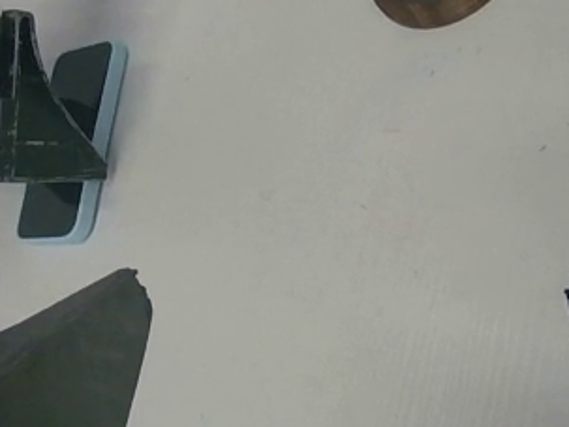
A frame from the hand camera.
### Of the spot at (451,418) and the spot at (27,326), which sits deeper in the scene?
The spot at (451,418)

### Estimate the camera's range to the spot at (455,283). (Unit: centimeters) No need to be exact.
34 cm

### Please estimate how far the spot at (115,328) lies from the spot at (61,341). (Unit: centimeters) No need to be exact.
2 cm

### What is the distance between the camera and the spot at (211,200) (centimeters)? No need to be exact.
45 cm

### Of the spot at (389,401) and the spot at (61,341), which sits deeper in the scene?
The spot at (389,401)

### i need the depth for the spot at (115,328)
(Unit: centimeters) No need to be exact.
13 cm

